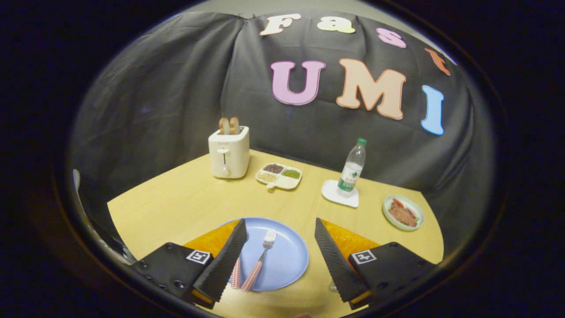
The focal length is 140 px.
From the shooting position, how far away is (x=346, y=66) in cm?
50.0

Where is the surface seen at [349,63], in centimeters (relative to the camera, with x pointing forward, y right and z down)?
(48.7, 31.2, -57.0)

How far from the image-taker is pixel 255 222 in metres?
0.313

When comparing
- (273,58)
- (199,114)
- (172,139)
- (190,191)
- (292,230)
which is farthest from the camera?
(199,114)

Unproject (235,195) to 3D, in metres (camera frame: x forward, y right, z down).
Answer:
(0.422, -0.159, 0.110)

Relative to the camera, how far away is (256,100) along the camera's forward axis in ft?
2.481

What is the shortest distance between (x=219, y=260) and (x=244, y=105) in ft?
2.966

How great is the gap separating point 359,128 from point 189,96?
98.8 centimetres

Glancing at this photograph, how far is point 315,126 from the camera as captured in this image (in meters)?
0.688

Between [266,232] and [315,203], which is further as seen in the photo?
[315,203]

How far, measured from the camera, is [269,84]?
68.6 centimetres

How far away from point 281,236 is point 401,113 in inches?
29.43

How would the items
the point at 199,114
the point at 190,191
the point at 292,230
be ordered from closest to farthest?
the point at 292,230, the point at 190,191, the point at 199,114

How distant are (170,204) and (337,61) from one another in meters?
0.971

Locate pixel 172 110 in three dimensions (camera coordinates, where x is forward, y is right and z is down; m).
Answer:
(0.601, -0.679, -0.374)

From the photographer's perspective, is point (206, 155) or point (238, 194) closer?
point (238, 194)

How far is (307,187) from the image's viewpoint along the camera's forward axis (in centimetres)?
51.0

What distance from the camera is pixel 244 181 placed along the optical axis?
0.502 metres

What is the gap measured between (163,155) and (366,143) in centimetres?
116.5

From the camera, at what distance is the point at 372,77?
0.473 m

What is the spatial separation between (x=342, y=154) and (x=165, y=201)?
781 millimetres

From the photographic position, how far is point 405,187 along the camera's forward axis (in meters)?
0.567

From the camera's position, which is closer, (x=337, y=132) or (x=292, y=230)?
(x=292, y=230)
